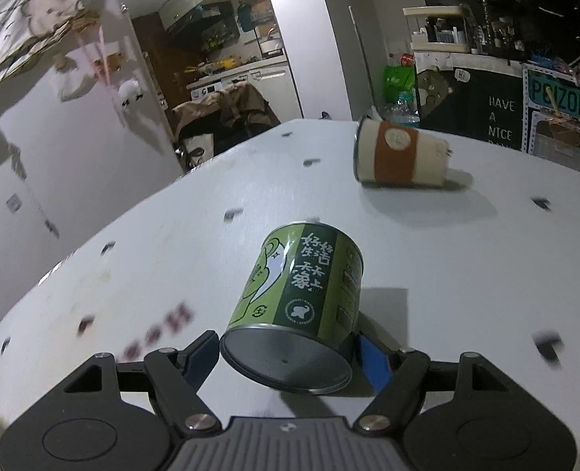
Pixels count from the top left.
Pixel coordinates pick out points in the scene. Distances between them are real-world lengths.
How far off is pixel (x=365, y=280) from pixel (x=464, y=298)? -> approx. 8.1 cm
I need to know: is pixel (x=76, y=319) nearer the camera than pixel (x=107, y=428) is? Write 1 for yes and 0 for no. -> 0
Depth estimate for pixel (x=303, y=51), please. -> approx. 158.8 cm
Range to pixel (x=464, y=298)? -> approx. 18.9 cm
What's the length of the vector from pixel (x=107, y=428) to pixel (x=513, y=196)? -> approx. 38.7 cm
